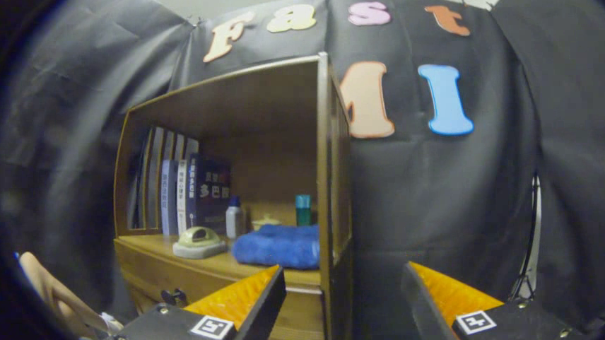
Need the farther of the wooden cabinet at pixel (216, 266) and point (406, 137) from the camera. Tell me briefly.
The farther one is point (406, 137).
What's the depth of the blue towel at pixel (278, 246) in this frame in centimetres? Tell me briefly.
About 36.3 cm from the camera.
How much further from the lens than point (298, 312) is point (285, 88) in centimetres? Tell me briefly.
Roughly 17.3 cm farther from the camera.
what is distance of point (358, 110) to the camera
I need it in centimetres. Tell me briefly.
Approximately 71.2 cm.
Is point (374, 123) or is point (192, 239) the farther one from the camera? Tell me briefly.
Point (374, 123) is further.
